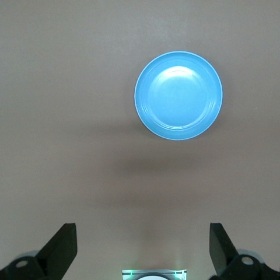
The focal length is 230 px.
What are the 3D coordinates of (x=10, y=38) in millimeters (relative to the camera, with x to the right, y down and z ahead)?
(-284, -222, 520)

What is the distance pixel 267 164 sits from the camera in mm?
553

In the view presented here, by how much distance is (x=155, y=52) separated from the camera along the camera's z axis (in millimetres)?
503

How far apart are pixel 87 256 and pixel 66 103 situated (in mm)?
443

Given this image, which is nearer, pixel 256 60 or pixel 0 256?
pixel 256 60

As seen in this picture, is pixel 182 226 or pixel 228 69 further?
pixel 182 226

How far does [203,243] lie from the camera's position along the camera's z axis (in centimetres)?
62.9

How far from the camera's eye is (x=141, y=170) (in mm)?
581

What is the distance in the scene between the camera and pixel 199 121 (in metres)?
0.525

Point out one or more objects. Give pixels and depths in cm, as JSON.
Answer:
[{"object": "blue plate", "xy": [179, 95], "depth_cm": 51.9}]

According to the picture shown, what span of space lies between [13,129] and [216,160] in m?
0.510

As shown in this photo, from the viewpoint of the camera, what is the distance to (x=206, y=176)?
57.3 cm

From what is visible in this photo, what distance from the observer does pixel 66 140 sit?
574 millimetres

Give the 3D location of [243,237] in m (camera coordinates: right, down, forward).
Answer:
(0.294, 0.278, 0.615)

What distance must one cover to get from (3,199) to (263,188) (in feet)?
2.286

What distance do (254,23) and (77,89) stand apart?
42.0 centimetres

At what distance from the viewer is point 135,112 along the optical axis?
542 mm

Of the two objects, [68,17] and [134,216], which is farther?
[134,216]
